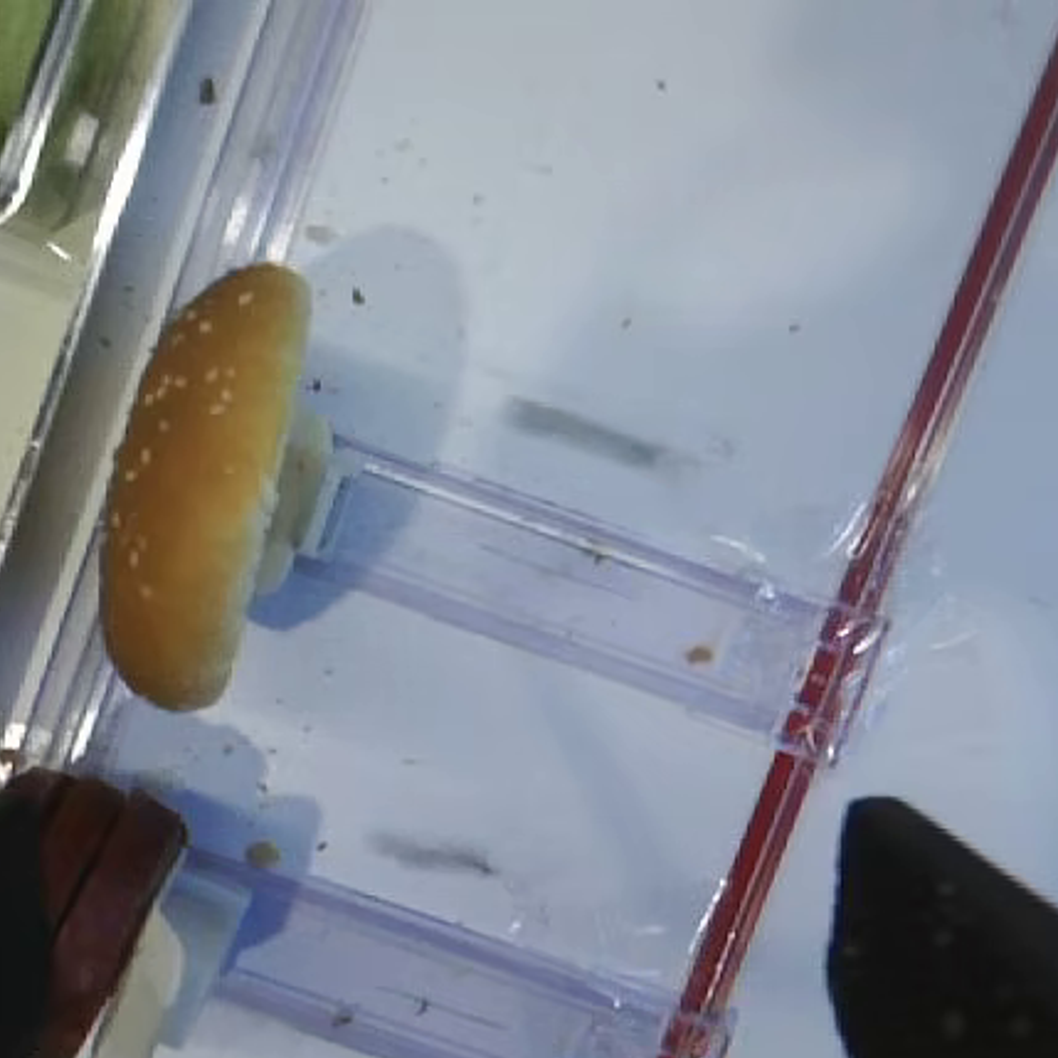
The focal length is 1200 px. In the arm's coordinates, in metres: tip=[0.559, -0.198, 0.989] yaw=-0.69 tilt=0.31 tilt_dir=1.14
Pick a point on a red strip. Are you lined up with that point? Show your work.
Red strip: at (930, 420)
Going straight down, the gripper lands at: (492, 635)
Gap right in the image ~ 0.104 m
Gap up in the image ~ 0.053 m
Image right, in the arm's axes = (cos(yaw), sin(yaw)) = (cos(-0.69), sin(-0.69)) = (0.771, -0.637)
Image up, in the arm's axes = (-sin(yaw), cos(yaw)) = (0.637, 0.771)
Move = gap right * image right + gap up * image up = 0.104 * (0.771, -0.637) + 0.053 * (0.637, 0.771) = (0.114, -0.025) m
Target = tip + move = (0.559, -0.198) + (0.114, -0.025) = (0.673, -0.223) m
Length of the move = sqrt(0.114**2 + (-0.025)**2) = 0.117 m
Lined up (within 0.02 m)? 0.117 >= 0.02, so no
